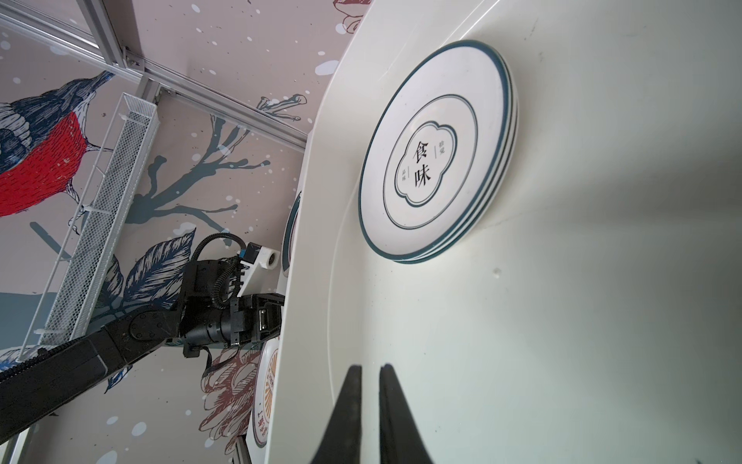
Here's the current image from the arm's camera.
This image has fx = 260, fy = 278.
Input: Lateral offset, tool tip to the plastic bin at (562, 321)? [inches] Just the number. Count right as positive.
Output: 3.9
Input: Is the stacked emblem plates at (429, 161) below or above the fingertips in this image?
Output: above
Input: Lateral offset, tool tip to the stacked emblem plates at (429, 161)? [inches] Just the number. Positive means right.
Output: 2.2
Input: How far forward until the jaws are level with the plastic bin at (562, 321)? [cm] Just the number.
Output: 3.5
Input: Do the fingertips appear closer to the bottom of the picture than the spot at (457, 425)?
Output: no
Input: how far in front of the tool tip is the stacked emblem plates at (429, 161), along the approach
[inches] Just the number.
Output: 6.6
